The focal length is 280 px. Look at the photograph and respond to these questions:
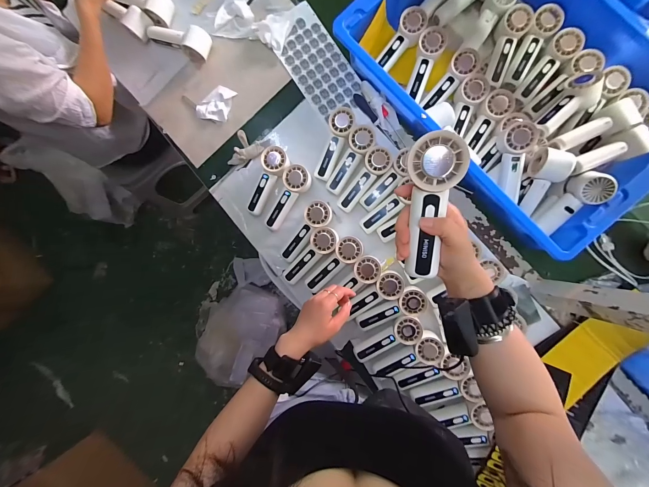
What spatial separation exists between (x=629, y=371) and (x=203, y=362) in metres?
1.48

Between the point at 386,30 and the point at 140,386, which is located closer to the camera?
the point at 386,30

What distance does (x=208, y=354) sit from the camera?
1332 millimetres

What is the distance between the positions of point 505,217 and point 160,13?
97.3 centimetres

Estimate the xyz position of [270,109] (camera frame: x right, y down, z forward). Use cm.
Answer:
(-13.4, -32.9, 67.9)

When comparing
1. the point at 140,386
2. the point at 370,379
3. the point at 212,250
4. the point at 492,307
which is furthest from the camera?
the point at 140,386

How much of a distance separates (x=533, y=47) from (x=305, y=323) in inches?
29.58

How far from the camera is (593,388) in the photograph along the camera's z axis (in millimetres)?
587

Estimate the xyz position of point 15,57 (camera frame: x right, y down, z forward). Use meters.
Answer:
(-0.623, -0.375, 0.556)

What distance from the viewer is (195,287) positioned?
1572mm

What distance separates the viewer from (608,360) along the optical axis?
583 millimetres

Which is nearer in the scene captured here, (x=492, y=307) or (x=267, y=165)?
(x=492, y=307)

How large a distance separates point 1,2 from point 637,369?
1.60 m

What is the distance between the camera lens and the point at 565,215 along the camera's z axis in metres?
0.54

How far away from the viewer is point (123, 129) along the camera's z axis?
32.47 inches

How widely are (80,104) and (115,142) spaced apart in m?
0.19

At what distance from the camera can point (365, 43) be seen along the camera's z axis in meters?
0.62

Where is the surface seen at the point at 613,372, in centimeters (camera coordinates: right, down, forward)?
(63.9, 28.5, 60.7)

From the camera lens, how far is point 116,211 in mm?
1493

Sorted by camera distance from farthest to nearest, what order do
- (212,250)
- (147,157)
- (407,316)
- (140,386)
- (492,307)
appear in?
(140,386)
(212,250)
(147,157)
(407,316)
(492,307)

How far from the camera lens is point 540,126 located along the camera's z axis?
541 millimetres

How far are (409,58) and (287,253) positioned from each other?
0.54m

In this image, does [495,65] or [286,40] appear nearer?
[495,65]
